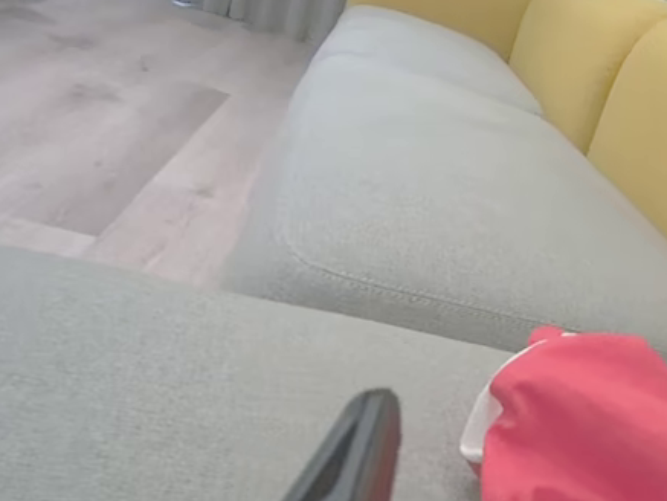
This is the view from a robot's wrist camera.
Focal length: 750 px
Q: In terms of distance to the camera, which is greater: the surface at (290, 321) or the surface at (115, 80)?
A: The surface at (115, 80)
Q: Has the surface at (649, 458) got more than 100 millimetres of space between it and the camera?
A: Yes
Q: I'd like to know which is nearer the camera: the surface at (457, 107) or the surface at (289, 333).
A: The surface at (289, 333)
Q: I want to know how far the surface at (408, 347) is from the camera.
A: 480 millimetres
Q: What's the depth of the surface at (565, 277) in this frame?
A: 723 millimetres
